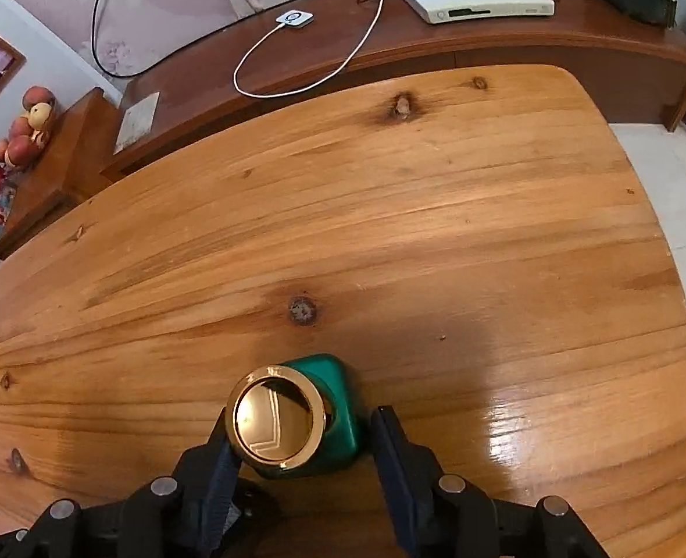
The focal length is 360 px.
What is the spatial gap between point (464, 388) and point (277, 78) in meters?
0.694

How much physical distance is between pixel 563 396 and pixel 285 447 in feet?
0.322

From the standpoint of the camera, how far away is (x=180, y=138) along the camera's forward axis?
0.700m

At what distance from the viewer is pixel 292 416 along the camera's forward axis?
0.089 m

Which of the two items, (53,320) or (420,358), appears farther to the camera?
(53,320)

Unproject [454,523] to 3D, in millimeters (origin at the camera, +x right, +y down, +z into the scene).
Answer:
(26, 52, 63)

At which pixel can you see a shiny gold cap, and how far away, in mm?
(281, 425), 87 mm

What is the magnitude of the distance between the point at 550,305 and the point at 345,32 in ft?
2.458

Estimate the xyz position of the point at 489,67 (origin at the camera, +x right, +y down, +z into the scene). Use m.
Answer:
(0.084, -0.120, 0.165)

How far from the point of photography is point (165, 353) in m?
0.151

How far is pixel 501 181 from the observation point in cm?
14.1

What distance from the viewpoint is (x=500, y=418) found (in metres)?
0.110

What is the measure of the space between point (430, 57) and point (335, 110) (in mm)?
588

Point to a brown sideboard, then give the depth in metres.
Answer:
[507, 53], 0.590 metres

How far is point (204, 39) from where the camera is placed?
80.5 centimetres

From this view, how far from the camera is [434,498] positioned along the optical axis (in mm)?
71

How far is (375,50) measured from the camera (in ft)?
1.943

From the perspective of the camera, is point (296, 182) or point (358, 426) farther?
point (296, 182)
